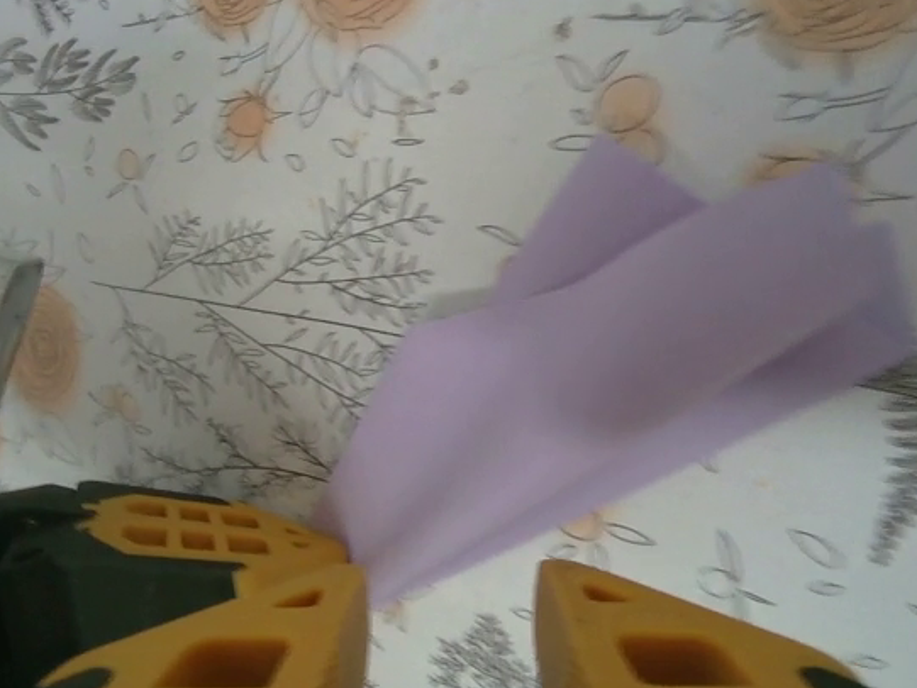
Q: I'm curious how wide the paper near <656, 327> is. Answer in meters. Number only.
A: 0.060
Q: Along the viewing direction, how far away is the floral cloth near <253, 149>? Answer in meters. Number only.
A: 0.184
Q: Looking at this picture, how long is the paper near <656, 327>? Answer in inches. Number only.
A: 5.0
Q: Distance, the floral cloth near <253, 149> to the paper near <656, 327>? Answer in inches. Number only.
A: 4.7
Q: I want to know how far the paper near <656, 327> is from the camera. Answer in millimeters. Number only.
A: 140
